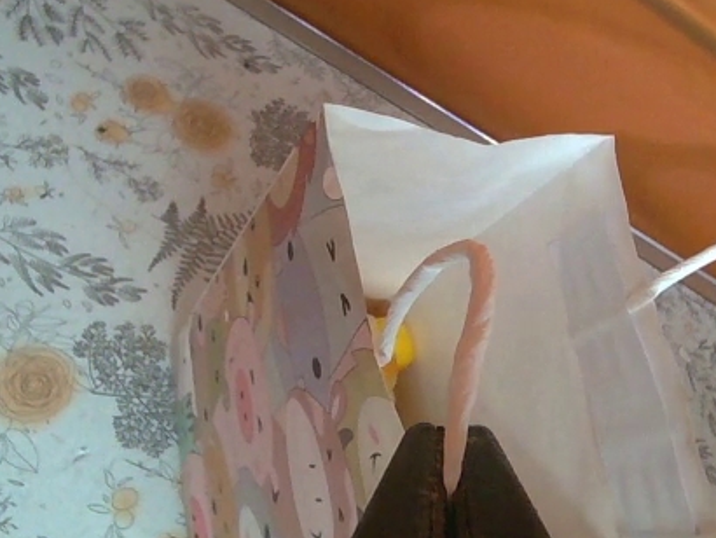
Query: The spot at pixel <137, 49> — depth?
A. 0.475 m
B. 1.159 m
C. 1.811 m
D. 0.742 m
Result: A
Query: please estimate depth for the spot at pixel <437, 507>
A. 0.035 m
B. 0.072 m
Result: B
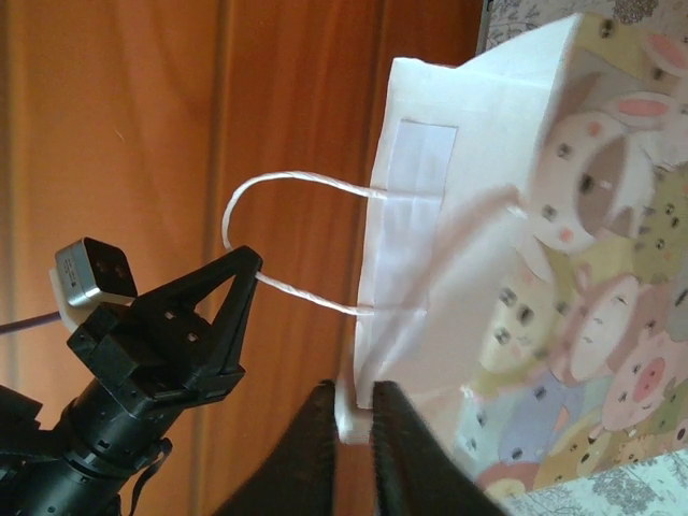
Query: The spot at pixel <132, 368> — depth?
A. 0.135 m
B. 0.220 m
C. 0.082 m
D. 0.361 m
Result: B
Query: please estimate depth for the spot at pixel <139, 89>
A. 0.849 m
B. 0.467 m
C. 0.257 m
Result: B
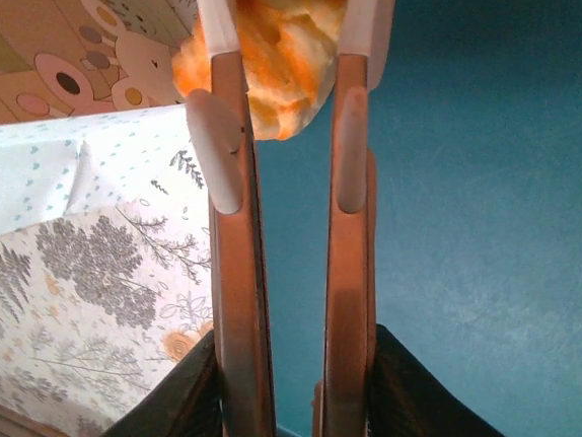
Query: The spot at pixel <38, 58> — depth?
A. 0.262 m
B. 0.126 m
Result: B
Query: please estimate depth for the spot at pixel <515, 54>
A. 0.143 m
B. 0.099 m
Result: A
